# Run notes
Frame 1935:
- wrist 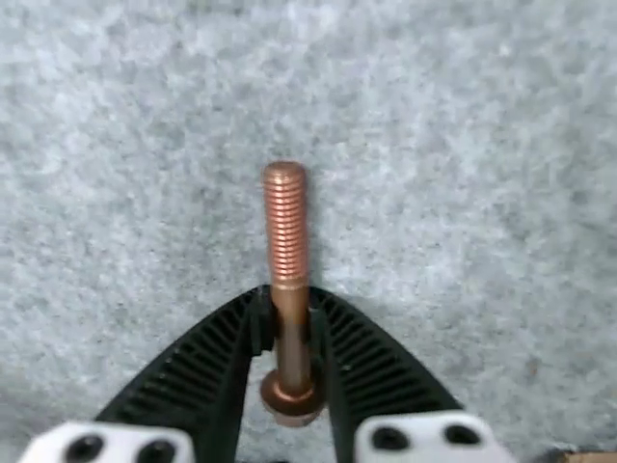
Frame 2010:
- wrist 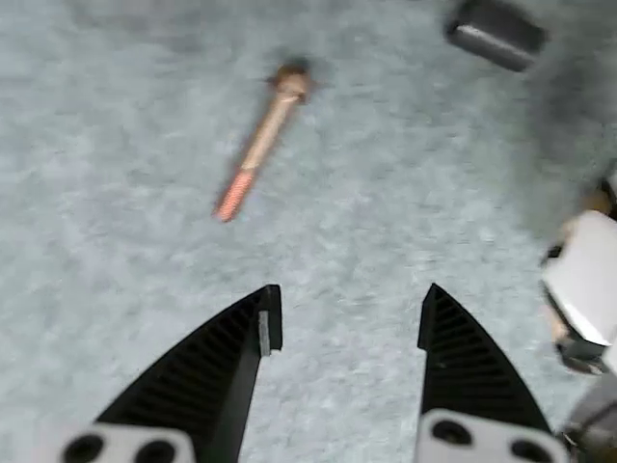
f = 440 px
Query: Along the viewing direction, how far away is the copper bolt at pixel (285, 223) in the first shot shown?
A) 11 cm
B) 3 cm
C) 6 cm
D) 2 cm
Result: A) 11 cm
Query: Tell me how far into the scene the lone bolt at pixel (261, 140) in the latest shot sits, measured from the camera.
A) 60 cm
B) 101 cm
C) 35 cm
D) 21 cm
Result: D) 21 cm
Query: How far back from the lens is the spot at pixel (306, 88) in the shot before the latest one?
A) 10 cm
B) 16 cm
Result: A) 10 cm
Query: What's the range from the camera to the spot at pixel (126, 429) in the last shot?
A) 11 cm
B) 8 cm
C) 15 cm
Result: B) 8 cm
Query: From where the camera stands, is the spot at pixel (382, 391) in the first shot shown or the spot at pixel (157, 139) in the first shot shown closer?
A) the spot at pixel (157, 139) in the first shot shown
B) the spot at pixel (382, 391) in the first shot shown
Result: B) the spot at pixel (382, 391) in the first shot shown
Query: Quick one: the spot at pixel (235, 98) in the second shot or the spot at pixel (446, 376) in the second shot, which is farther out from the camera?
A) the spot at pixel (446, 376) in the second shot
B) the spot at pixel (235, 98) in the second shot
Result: B) the spot at pixel (235, 98) in the second shot
